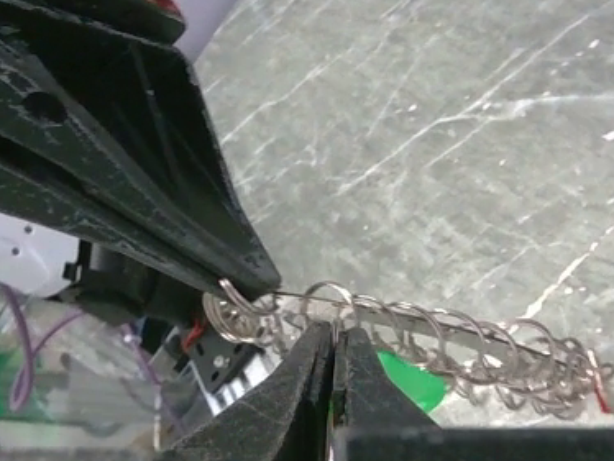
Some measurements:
<question>At what distance from the camera does point x=542, y=174 appear?</question>
<answer>0.419 meters</answer>
<question>Could you estimate how far point x=330, y=53 is from the camera?</question>
<answer>0.600 meters</answer>
<question>What's the camera depth reading for point x=470, y=18?</question>
<answer>0.499 meters</answer>
